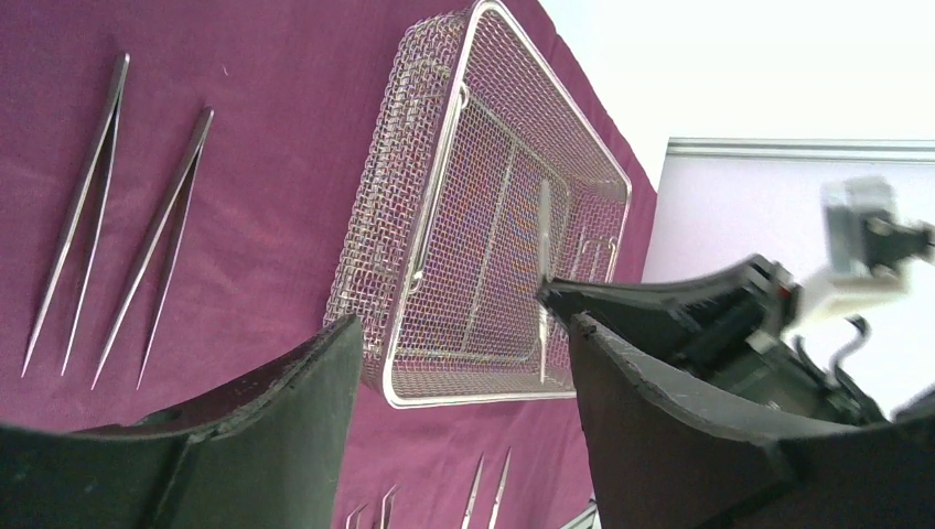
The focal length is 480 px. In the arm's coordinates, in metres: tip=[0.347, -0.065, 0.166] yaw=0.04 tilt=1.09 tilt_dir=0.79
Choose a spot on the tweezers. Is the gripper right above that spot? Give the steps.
Tweezers: pixel (98, 162)
Going straight down, the gripper lands at: (216, 261)
Error right in the picture ~ -0.043 m
Error up in the picture ~ 0.050 m
Picture right, in the arm's axes = (cos(yaw), sin(yaw)) = (cos(0.04), sin(0.04)) = (0.999, 0.040)
Picture up, in the arm's axes = (-sin(yaw), cos(yaw)) = (-0.040, 0.999)
Move = error right * picture right + error up * picture up = -0.043 * (0.999, 0.040) + 0.050 * (-0.040, 0.999) = (-0.045, 0.048) m
Target = tip + move = (0.347, -0.065) + (-0.045, 0.048) = (0.302, -0.017) m
Length of the move = sqrt((-0.045)**2 + 0.048**2) = 0.066 m
Lined up (within 0.02 m)? 0.066 >= 0.02, so no
